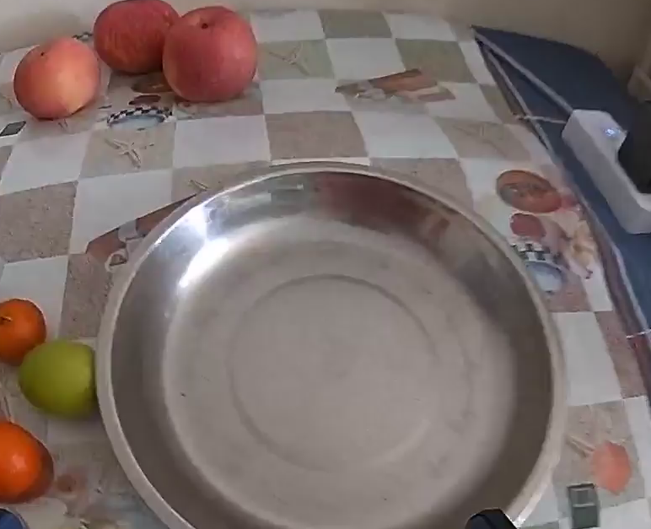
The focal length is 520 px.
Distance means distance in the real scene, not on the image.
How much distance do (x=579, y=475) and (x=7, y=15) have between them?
2.216 feet

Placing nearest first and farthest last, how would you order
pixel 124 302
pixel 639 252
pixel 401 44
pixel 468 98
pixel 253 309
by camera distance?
pixel 124 302, pixel 253 309, pixel 639 252, pixel 468 98, pixel 401 44

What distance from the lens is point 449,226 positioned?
0.31 m

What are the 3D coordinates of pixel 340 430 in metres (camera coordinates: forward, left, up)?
(0.259, -0.009, -0.085)

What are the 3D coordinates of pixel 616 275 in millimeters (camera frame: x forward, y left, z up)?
(327, -207, 2)

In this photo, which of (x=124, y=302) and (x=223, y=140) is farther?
(x=223, y=140)

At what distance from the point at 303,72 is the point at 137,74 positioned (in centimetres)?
15.6

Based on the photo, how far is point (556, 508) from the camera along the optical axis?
23.5 cm

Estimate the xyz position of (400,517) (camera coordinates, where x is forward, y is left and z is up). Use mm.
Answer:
(228, -40, -120)

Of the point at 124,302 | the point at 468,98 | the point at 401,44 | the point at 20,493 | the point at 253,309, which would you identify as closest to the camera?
the point at 20,493

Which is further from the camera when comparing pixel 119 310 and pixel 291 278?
pixel 291 278

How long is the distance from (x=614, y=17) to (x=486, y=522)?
0.67 metres

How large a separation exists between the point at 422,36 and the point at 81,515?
51.5 centimetres

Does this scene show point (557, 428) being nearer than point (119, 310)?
Yes

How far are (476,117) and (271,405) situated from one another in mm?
310

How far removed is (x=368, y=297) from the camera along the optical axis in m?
0.31

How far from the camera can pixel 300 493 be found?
0.776 feet

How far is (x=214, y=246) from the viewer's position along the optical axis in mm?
316

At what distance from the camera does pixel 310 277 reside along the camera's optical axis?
316 millimetres

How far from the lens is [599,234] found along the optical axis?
13.55 inches

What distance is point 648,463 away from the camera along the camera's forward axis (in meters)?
0.25

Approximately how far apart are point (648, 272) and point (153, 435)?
1.153 feet

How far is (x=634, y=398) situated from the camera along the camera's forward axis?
27.5 cm
